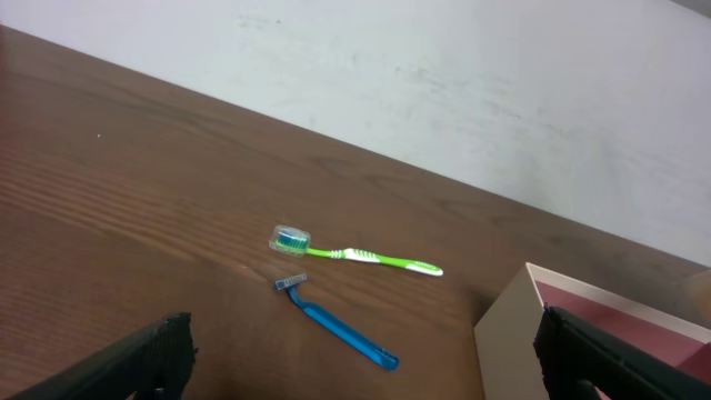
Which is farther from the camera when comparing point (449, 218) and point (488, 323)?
point (449, 218)

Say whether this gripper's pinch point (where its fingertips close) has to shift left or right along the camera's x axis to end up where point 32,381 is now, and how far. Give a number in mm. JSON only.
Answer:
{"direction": "left", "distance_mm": 180}

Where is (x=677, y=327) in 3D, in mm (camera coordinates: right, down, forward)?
(282, 112, 316)

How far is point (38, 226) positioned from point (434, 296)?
0.352 meters

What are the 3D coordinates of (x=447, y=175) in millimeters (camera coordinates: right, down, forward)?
(155, -46, 633)

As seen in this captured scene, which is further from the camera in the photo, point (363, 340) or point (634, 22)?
point (634, 22)

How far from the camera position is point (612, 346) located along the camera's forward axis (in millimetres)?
71

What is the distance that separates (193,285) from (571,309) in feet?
1.070

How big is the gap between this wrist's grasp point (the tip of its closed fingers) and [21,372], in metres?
0.225

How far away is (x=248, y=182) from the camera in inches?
16.73

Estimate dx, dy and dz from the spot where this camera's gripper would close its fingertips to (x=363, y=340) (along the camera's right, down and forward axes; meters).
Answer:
(0.005, 0.078, 0.192)

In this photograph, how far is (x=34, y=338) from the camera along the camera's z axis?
8.55 inches

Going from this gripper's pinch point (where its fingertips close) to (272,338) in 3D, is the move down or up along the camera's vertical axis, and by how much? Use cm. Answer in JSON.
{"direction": "down", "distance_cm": 6.9}

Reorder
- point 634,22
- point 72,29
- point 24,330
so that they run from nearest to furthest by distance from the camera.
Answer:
point 24,330, point 634,22, point 72,29

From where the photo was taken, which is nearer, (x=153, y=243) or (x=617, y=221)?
(x=153, y=243)

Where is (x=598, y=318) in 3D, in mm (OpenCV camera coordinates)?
(216, 106, 322)

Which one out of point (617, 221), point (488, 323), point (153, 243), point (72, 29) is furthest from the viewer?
point (617, 221)

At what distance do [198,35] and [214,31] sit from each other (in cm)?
2.7

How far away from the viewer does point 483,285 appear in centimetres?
41.4

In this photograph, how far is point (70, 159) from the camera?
0.355m

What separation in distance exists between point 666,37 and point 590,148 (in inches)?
6.99

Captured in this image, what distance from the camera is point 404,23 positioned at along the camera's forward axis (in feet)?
1.691

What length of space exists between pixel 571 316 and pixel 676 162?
0.716m

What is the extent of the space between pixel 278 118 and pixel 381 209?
0.821 ft

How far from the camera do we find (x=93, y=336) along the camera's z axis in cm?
22.9

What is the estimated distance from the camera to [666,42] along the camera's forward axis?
1.684 feet

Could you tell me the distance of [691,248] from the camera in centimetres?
69.1
